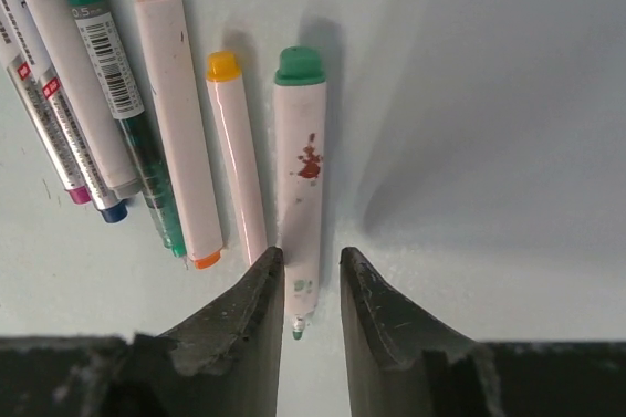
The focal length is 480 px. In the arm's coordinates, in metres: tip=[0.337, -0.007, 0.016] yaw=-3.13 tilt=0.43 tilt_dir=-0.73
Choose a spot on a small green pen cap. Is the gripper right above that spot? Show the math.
Small green pen cap: pixel (300, 72)
Going straight down, the gripper lands at: (310, 256)
Error right in the image ≈ -0.001 m
Error up in the image ≈ 0.060 m
Image right, in the arm's axes = (cos(yaw), sin(yaw)) = (cos(-3.13), sin(-3.13)) = (-1.000, -0.012)
Image up, in the arm's axes = (-sin(yaw), cos(yaw)) = (0.012, -1.000)
Move = error right * image right + error up * image up = -0.001 * (-1.000, -0.012) + 0.060 * (0.012, -1.000) = (0.002, -0.060) m
New position = tip + move = (0.337, -0.007) + (0.002, -0.060) = (0.339, -0.067) m
Length of the move = sqrt(0.002^2 + (-0.060)^2) = 0.060 m
Lined up (within 0.02 m)? 0.060 >= 0.02, so no
